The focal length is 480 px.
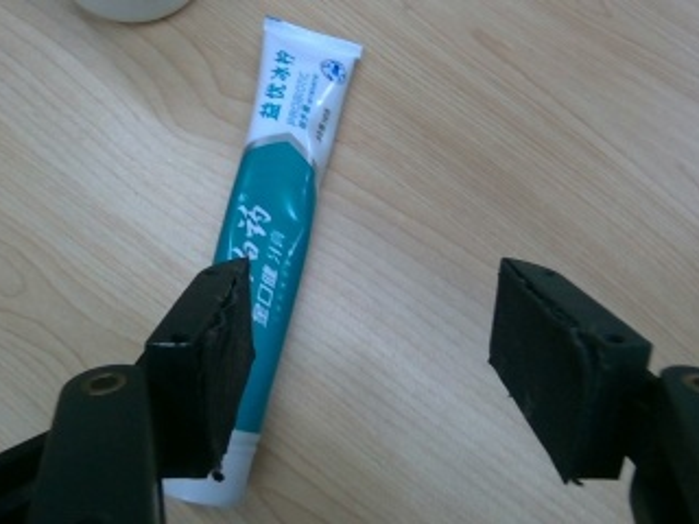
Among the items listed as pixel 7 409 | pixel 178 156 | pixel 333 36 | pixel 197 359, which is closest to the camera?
pixel 197 359

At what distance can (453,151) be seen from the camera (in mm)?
217

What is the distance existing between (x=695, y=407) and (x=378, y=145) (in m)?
0.171

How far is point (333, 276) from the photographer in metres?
0.196

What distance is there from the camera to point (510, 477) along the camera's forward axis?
0.601 ft

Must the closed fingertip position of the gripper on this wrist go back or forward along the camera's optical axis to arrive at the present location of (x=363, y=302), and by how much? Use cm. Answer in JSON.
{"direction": "forward", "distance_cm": 8.2}

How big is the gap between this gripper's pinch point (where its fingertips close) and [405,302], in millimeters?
86

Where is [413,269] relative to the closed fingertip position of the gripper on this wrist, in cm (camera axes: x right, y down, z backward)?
(2.2, -0.3, -8.8)

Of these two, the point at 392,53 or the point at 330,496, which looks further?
the point at 392,53

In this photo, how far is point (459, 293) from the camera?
0.200 m

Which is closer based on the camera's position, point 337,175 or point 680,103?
point 337,175

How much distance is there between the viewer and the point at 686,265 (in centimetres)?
21.3

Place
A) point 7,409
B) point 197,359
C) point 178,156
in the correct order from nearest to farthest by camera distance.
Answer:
point 197,359
point 7,409
point 178,156

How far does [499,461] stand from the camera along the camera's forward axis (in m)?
0.184

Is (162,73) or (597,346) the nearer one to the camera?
(597,346)

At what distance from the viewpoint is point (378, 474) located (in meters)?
0.178

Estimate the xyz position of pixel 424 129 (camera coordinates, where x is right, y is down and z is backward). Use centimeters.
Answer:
(3.4, -6.1, -21.9)

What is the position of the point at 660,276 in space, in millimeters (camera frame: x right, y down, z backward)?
(136, 6, -211)

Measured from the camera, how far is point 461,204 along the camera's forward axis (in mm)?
210

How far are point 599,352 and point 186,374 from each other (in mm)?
60

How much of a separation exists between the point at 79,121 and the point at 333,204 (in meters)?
0.117

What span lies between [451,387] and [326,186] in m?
0.098

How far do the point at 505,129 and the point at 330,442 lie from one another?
158 mm

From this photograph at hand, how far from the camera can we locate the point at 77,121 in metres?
0.202

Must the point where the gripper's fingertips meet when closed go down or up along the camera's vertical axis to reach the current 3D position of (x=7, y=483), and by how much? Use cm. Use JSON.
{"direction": "down", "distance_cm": 2.3}

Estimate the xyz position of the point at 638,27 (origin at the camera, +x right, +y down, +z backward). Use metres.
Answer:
(0.149, -0.121, -0.247)

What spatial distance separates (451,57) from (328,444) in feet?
0.606
